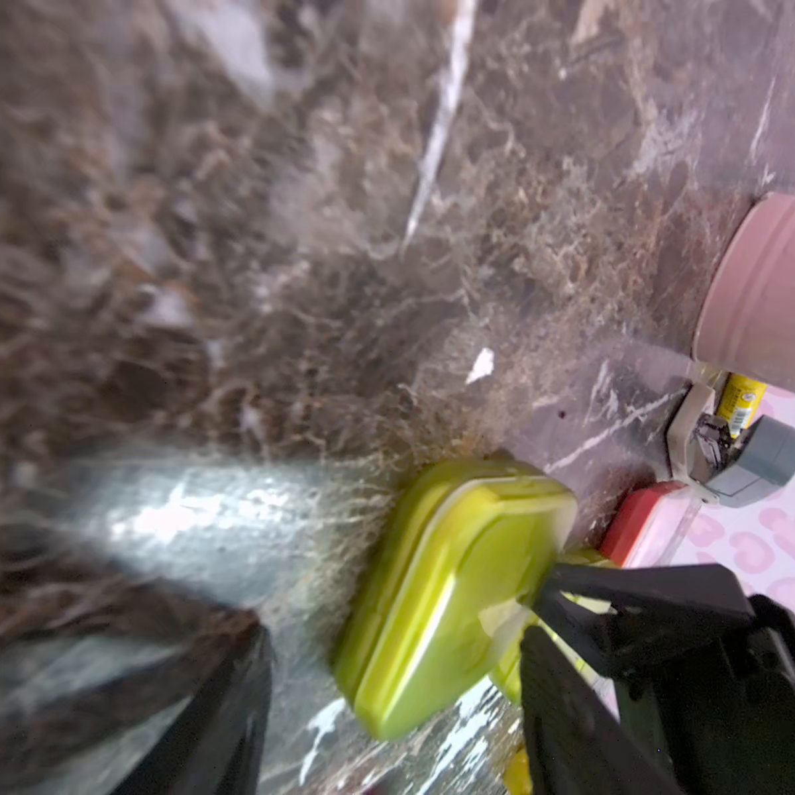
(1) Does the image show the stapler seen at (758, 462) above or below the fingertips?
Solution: above
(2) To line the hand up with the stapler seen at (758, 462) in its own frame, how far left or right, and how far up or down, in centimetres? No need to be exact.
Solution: right 22 centimeters; down 6 centimeters
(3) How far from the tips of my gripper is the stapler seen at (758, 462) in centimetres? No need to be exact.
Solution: approximately 27 centimeters
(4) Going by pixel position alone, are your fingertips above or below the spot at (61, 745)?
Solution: above
